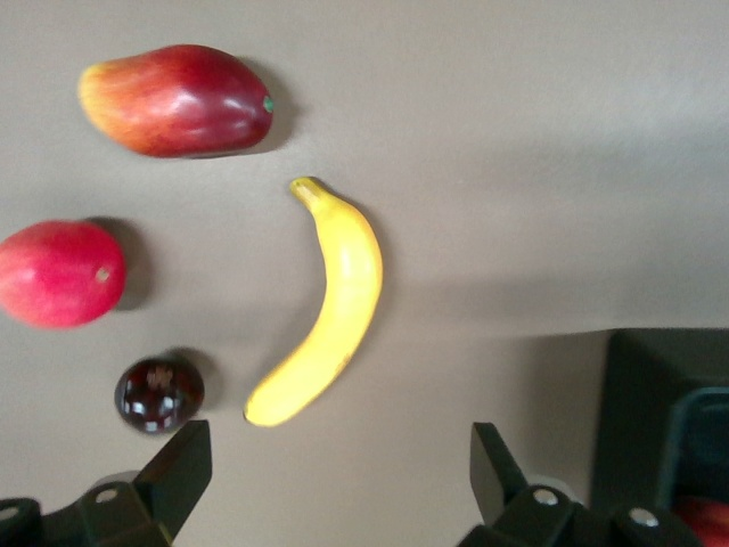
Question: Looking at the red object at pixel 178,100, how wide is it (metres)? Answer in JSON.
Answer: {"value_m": 0.06}

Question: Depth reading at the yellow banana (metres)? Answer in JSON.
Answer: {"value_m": 0.29}

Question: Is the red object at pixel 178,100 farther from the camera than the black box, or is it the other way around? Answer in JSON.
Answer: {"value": "black box"}

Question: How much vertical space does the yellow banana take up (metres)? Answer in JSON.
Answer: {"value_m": 0.04}

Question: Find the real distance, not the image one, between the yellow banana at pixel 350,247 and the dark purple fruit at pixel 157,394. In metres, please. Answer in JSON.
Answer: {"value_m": 0.18}

